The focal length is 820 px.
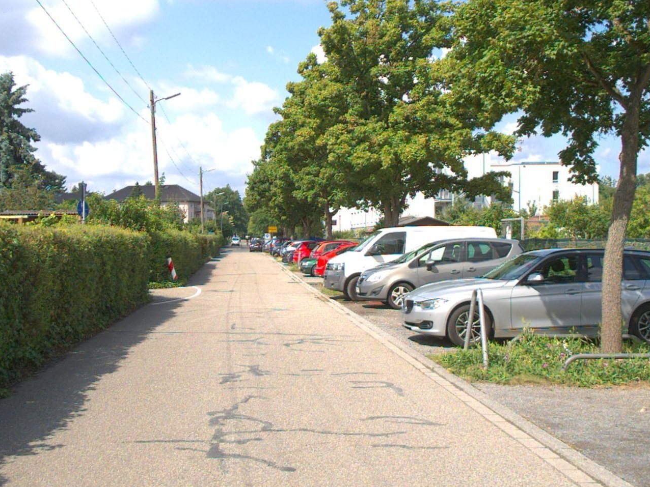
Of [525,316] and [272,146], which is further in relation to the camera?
[272,146]

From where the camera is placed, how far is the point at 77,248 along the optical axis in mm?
11709

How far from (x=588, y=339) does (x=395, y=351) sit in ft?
8.44

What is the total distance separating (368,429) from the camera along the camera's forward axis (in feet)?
22.5

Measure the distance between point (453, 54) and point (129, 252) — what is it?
8.54 metres

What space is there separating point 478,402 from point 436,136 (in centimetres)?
1474

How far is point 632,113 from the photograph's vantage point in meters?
10.4

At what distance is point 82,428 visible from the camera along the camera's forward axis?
6.59 meters

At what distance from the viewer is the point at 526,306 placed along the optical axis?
12455 mm

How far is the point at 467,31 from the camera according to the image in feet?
34.0

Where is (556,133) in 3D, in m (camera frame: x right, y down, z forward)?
(3.68, -1.68, 13.41)

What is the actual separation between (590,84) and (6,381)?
28.4ft

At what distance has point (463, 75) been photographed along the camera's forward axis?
1106 cm

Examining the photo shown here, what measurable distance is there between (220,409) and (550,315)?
6633 mm

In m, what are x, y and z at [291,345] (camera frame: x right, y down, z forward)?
(-0.50, 1.45, 12.25)

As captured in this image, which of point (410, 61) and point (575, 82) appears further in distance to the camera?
point (410, 61)

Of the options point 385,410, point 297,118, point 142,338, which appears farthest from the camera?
point 297,118

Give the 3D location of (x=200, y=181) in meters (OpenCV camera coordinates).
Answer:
(-10.94, -5.19, 71.79)

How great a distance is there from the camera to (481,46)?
10.9m

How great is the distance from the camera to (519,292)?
12470 mm

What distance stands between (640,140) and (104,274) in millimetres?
9034

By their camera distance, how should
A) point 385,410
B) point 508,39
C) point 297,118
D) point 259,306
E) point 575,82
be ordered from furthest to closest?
point 297,118, point 259,306, point 575,82, point 508,39, point 385,410

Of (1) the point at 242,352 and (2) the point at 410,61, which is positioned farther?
(2) the point at 410,61
